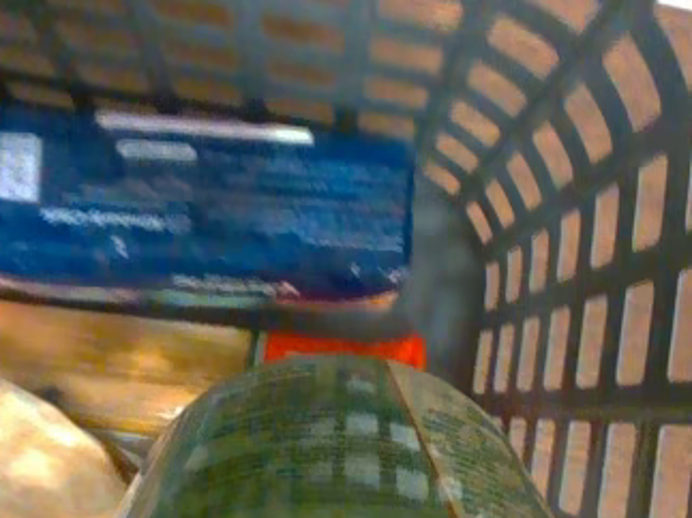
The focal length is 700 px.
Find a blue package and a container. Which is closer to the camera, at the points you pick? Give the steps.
Blue package: pixel (67, 206), depth ≈ 23.7 cm
Container: pixel (547, 82), depth ≈ 20.8 cm
Compare the depths: 20.8 < 23.7
Closer: container
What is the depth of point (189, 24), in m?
0.225
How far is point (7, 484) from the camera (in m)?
0.245
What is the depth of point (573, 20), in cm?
18.5
